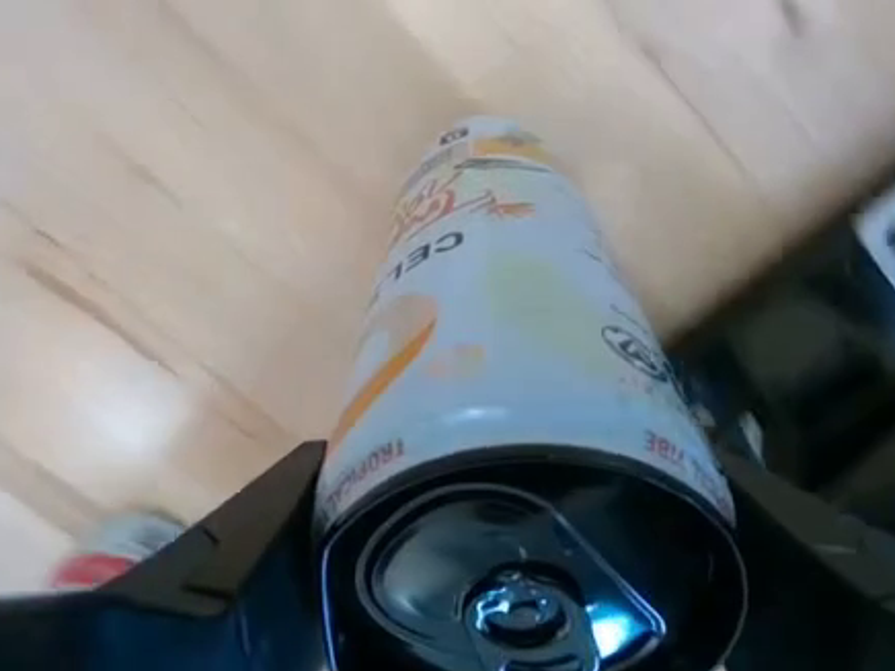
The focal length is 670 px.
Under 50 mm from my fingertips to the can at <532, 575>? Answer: yep
